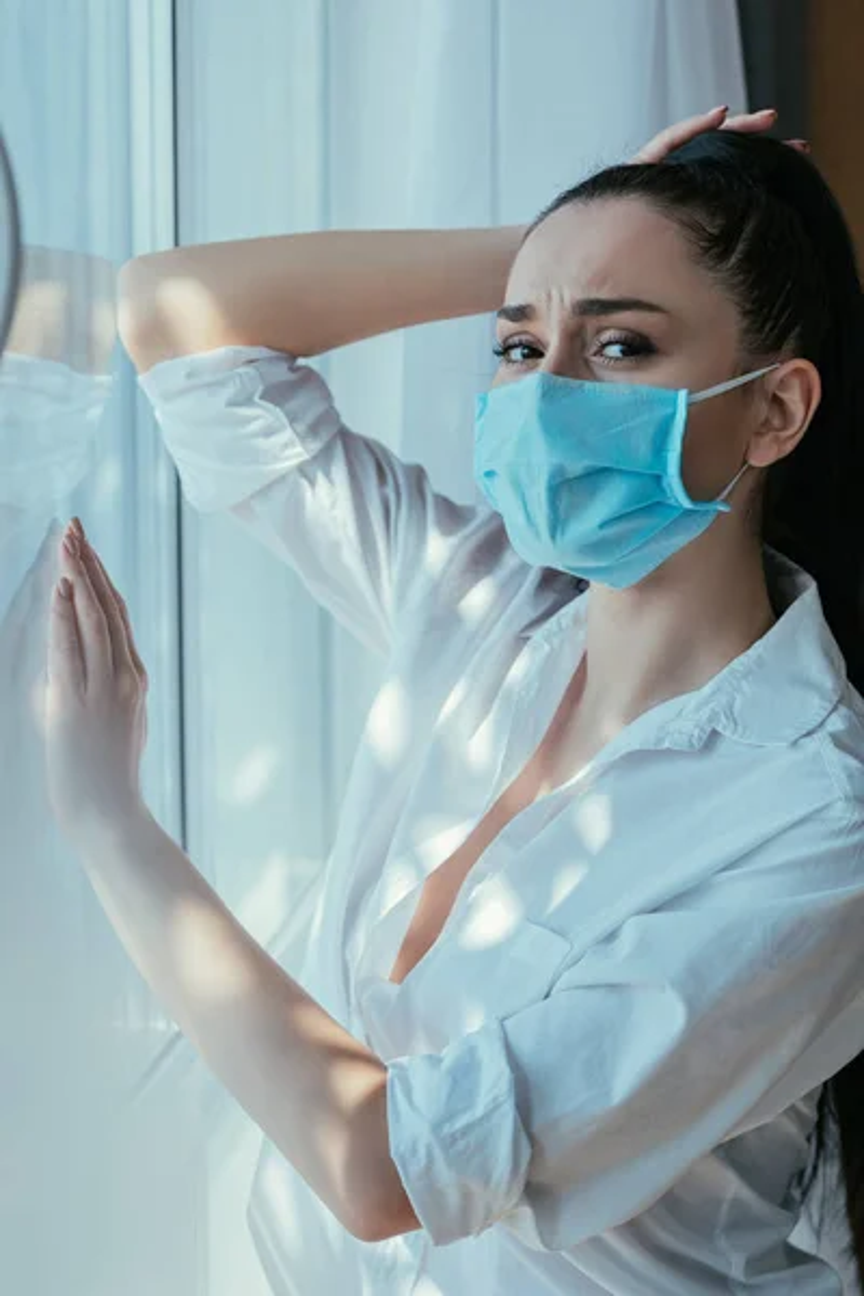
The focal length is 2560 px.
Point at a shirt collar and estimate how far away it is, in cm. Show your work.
Position in the image: (759, 675)
Opposite edges: (521, 636), (845, 675)
Apparent span = sqrt((845 - 521)^2 + (675 - 636)^2) = 326 px
Real span ≈ 17.5 cm
Depth = focal length * real span / apparent span = 2560 * 17.5 / 326 = 137.4 cm
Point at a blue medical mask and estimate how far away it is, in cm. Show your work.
Position in the image: (592, 474)
Opposite edges: (476, 439), (729, 510)
Apparent span = sqrt((729 - 476)^2 + (510 - 439)^2) = 263 px
Real span ≈ 14.1 cm
Depth = focal length * real span / apparent span = 2560 * 14.1 / 263 = 137.2 cm
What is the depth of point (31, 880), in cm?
138.6
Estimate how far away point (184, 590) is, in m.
1.739
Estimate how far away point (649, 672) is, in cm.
143.6
